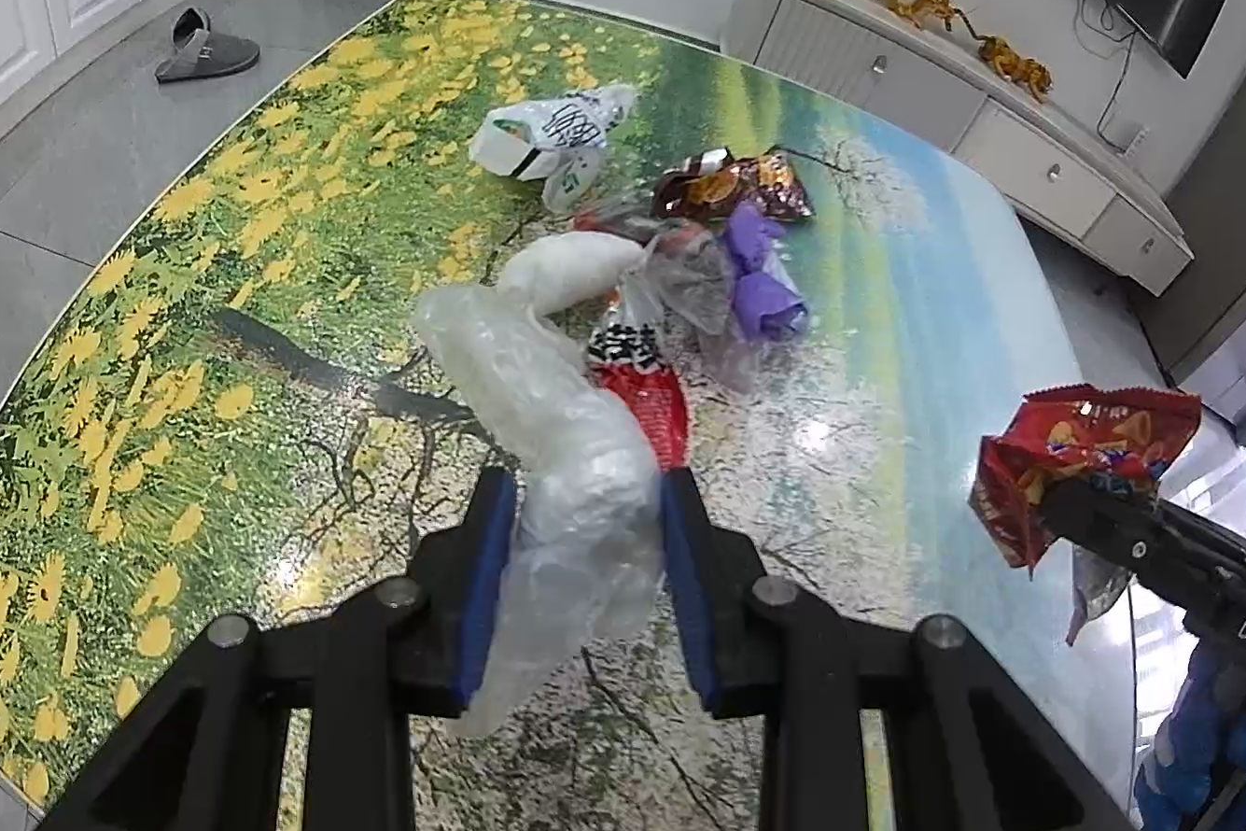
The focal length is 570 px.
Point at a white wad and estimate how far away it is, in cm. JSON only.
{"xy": [568, 265], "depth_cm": 21.5}
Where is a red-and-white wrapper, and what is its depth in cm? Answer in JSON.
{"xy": [643, 377], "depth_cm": 21.1}
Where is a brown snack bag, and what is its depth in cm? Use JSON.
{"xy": [736, 186], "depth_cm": 27.2}
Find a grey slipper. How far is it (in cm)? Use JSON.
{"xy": [206, 46], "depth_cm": 104.3}
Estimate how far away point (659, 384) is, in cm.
21.1
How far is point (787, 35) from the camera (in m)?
1.09
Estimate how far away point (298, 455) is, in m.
0.18
